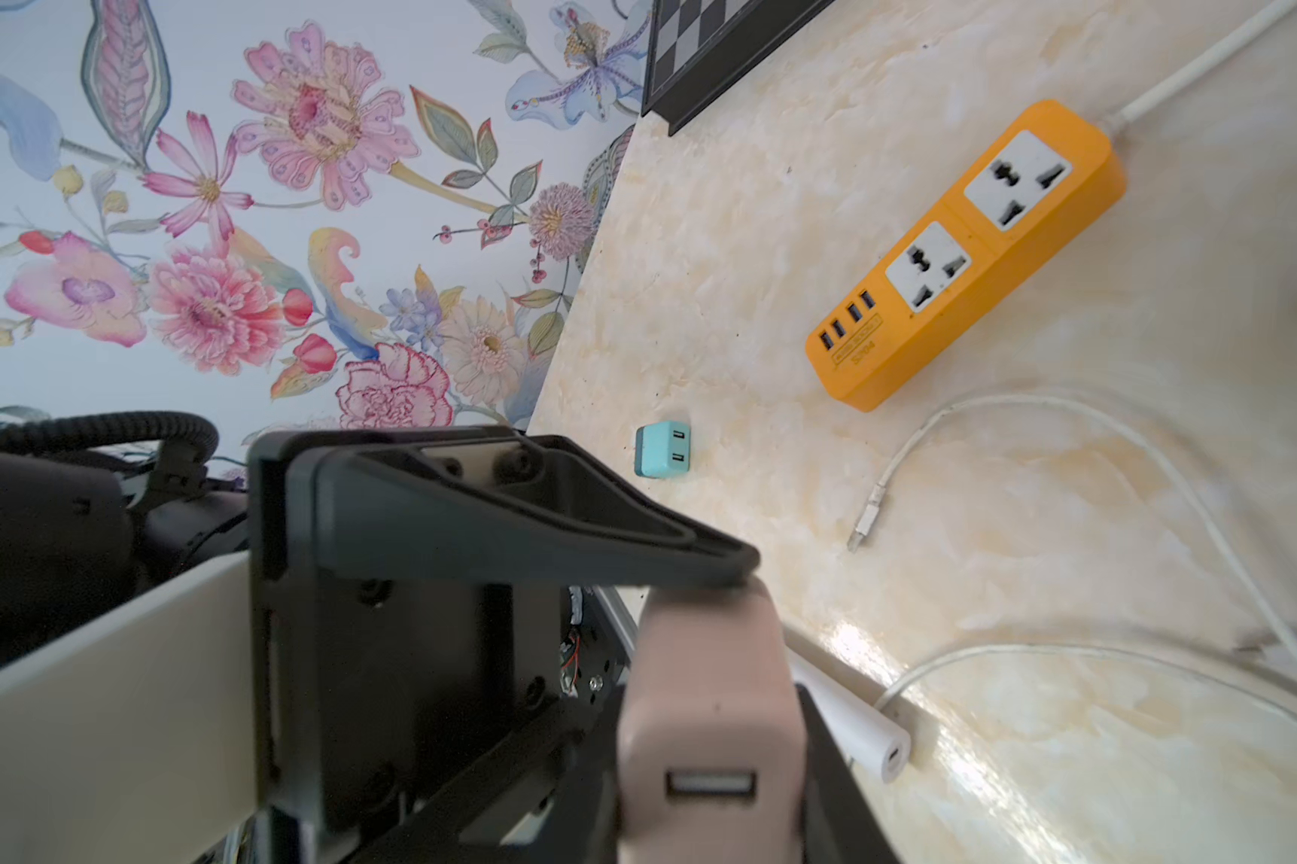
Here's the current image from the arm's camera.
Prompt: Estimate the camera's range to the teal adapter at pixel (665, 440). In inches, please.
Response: 16.4 in

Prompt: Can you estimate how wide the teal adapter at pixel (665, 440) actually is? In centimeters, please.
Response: 4.7 cm

